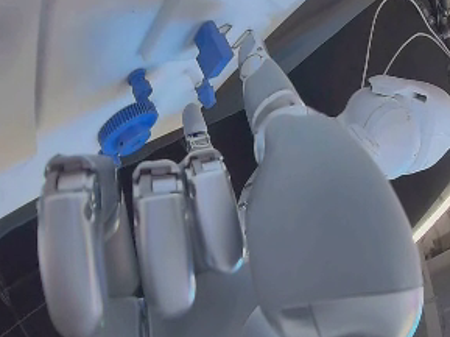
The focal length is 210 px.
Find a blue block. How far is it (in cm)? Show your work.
Pixel: (215, 52)
Edge pixels: (196, 56), (226, 41)
Size in the image = √((226 − 196)² + (56 − 41)²) = 34 px
True size ≈ 2.2 cm
Distance from the camera = focal length × true size ÷ size in the image = 210 × 2.2 ÷ 34 = 13.6 cm
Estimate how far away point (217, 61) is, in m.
0.13
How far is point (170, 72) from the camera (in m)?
0.17
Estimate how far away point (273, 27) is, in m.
0.24
